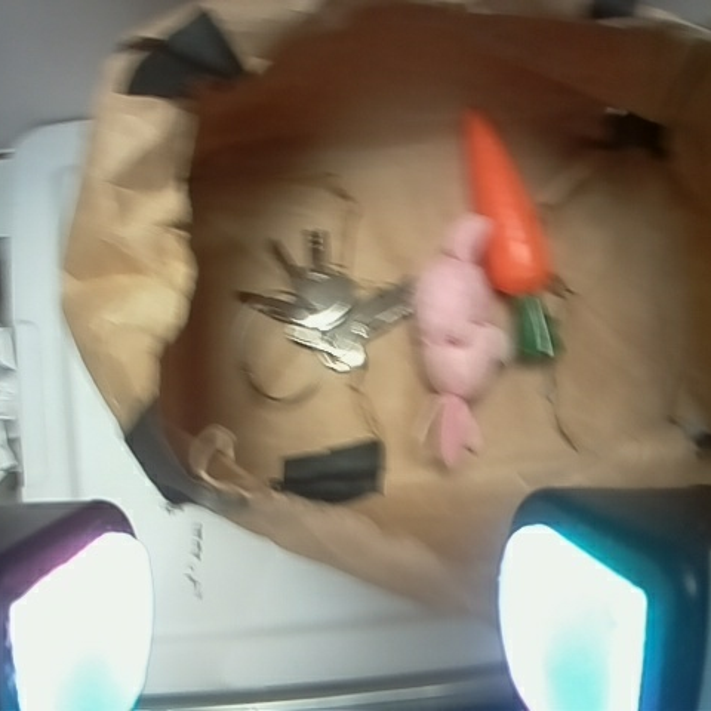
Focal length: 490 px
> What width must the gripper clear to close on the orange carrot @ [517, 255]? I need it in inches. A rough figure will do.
1 in
